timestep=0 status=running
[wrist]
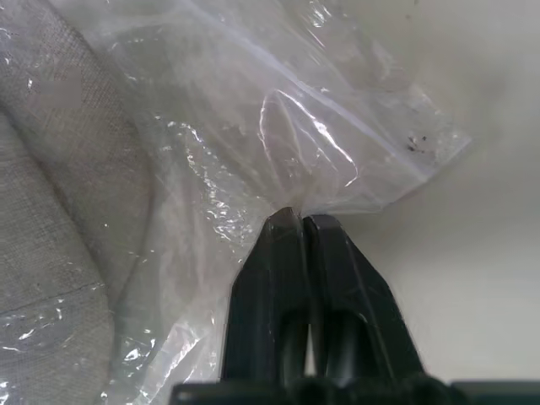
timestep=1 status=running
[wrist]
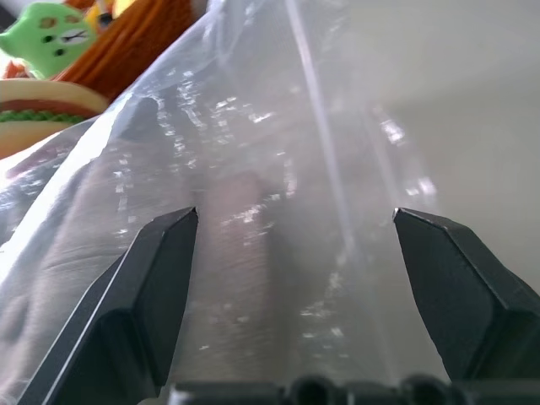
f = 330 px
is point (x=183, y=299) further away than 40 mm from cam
Yep.
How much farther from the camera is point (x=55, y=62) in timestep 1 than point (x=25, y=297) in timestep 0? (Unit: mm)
176 mm.
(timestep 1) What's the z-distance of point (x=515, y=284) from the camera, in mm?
64 mm.
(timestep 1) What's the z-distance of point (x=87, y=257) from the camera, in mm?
107 mm.
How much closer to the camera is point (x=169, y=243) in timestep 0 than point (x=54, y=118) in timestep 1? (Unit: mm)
117 mm.
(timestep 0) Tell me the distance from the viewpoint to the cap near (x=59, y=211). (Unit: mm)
86 mm.
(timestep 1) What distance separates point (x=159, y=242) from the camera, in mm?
73 mm.
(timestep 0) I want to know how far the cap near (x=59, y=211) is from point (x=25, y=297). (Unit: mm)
23 mm.
